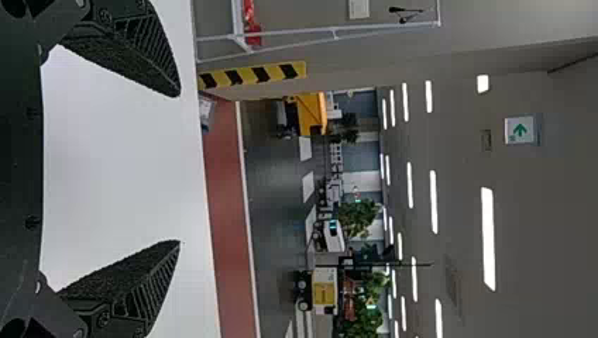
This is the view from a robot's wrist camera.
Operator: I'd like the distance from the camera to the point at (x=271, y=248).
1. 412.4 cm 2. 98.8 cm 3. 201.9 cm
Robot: 1. 412.4 cm
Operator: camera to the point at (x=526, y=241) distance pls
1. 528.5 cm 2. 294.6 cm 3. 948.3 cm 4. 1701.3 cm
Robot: 2. 294.6 cm
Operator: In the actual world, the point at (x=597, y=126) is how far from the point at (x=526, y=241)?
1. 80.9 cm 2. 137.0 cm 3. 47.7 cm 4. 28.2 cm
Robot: 2. 137.0 cm
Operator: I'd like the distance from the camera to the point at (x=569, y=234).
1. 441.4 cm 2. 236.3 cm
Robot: 2. 236.3 cm
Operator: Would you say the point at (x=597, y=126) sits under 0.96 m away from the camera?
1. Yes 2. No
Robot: 2. No
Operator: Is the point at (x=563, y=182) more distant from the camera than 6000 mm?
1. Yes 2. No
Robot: 2. No
